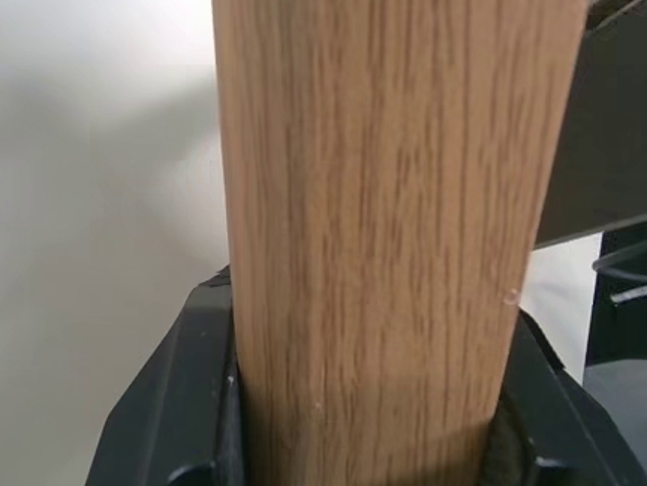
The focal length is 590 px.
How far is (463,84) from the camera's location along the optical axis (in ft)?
0.18

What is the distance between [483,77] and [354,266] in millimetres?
21

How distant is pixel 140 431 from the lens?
6.0 centimetres

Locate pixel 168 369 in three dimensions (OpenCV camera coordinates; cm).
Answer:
(-1.8, 1.4, 6.7)

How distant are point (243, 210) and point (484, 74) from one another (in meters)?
0.03

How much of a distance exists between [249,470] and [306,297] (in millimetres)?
28

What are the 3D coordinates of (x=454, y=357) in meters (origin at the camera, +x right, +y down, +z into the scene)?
(0.013, 0.012, 0.062)

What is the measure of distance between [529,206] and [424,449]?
2.9 cm

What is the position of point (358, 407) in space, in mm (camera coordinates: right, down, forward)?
(4, 17, 62)

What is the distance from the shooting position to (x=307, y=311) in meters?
0.06

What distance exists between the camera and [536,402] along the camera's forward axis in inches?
2.59

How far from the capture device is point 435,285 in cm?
5.9

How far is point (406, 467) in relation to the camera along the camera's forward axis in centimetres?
6.7

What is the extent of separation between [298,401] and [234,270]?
1.5cm

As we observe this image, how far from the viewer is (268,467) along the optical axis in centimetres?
6.9

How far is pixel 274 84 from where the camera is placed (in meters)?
0.05

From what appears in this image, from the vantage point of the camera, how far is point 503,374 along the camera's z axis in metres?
0.07
